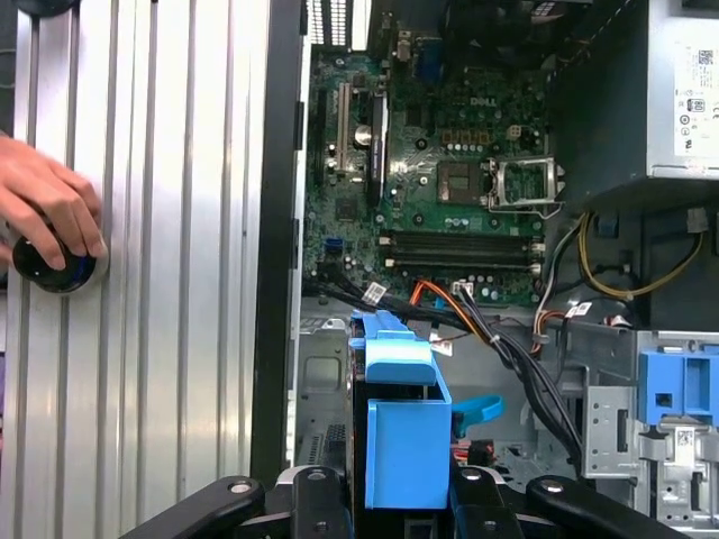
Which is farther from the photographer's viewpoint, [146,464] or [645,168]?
[146,464]

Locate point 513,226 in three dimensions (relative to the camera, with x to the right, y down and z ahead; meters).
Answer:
(0.156, -0.048, 0.441)

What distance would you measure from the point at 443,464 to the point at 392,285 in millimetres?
328

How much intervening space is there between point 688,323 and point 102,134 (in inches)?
22.76

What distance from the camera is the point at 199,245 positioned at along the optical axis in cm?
45.1

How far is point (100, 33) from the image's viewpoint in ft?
1.494

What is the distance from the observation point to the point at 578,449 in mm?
322

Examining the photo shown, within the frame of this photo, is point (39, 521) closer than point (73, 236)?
No

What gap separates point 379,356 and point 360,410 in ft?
0.051

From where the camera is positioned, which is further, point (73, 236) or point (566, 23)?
point (73, 236)

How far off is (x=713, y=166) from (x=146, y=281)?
19.24 inches

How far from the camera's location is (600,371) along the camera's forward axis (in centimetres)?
33.3

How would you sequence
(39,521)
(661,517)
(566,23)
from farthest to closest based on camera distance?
1. (39,521)
2. (566,23)
3. (661,517)

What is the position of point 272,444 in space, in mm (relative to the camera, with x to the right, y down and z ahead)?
(-52, 104, 273)

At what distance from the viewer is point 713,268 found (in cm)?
35.4

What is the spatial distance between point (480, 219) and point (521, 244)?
0.046 metres

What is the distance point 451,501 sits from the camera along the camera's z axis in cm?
10.6

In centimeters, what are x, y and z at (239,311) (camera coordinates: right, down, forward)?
(-11.8, 3.7, 45.0)

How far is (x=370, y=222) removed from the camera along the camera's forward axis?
43.7 cm

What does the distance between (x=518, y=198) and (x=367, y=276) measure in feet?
0.552

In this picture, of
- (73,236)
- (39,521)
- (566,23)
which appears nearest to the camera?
(566,23)

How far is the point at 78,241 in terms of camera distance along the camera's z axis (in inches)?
16.03

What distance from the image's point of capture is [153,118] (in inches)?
17.97
